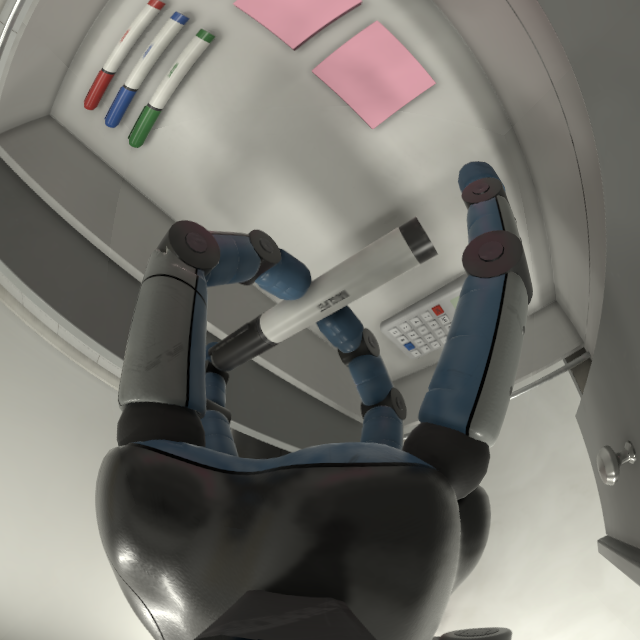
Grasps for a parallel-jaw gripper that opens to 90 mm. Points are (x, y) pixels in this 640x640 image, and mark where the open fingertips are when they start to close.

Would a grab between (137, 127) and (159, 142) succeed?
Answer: No

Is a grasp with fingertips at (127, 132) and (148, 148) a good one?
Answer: No

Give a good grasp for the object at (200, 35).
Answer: [[157, 82], [182, 98]]

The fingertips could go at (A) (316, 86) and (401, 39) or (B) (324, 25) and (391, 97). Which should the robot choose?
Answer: A

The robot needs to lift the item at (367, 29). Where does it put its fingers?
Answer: [[337, 40], [407, 110]]

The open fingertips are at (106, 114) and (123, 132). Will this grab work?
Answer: No

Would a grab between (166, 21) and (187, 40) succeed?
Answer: No

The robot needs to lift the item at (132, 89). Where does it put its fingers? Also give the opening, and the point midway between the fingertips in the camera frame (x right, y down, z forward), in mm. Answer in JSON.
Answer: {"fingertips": [[133, 63], [156, 78]], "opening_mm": 37, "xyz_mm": [-168, -239, 143]}

